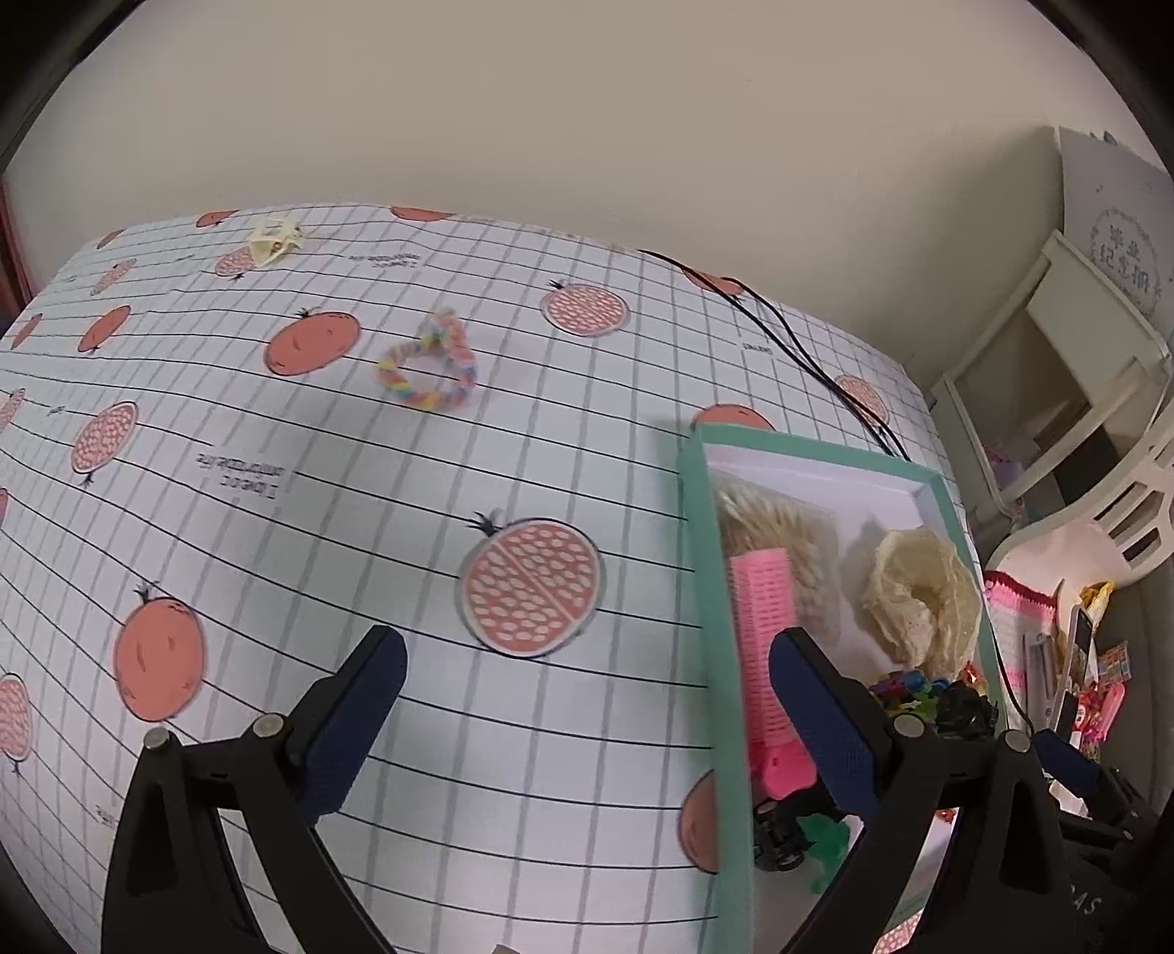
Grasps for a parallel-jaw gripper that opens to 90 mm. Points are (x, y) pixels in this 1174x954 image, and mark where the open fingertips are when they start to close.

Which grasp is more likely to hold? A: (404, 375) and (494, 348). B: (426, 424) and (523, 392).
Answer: A

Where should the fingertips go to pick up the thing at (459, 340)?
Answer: [[426, 379], [481, 357]]

